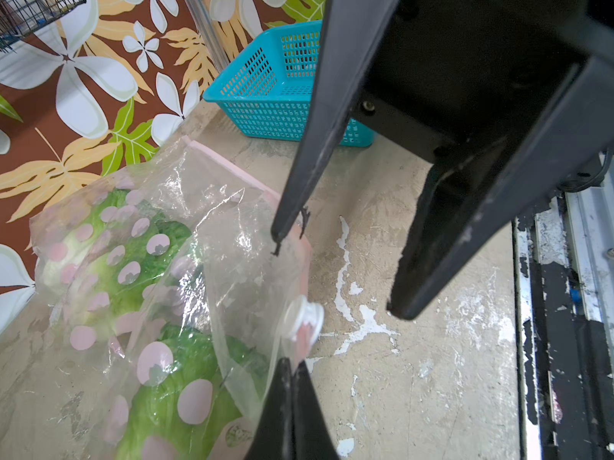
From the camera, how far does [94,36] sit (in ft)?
1.650

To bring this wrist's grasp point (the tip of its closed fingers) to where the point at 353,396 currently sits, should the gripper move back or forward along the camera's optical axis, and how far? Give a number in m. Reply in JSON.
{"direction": "forward", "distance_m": 0.160}

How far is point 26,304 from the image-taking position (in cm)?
43.3

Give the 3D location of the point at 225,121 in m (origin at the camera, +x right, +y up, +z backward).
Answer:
(-0.201, 0.249, -0.616)

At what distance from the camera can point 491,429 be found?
0.223m

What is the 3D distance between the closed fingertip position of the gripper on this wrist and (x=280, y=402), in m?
0.024

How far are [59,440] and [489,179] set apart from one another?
0.480 metres

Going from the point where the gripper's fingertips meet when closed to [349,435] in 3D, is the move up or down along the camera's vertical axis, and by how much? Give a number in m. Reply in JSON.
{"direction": "down", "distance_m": 0.127}

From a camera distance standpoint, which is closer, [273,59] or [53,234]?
[53,234]

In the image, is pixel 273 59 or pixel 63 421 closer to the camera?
pixel 63 421

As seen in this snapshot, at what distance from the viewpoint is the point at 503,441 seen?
21.8cm

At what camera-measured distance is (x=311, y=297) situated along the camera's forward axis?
1.051 ft

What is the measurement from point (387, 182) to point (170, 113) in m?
0.619

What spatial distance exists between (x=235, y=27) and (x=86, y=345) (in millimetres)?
803

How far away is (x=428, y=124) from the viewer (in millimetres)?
111

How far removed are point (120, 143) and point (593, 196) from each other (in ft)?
2.694

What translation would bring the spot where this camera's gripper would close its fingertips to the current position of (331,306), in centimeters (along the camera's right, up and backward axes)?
(3.3, -3.5, -21.3)

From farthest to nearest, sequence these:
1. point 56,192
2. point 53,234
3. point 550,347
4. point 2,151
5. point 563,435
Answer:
point 56,192
point 2,151
point 53,234
point 550,347
point 563,435

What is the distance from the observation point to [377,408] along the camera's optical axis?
24.7cm

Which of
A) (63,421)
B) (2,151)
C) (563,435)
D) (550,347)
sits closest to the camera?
(563,435)

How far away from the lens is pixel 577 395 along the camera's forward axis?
22.3 centimetres

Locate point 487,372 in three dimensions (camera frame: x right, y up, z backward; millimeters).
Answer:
(163, -121, -244)

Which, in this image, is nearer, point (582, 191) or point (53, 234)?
point (582, 191)

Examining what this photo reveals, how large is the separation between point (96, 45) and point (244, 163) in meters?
0.393

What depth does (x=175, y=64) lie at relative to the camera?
2.210 ft

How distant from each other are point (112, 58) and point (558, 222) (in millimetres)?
820

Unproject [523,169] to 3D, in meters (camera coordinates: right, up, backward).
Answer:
(0.058, 0.015, -0.072)
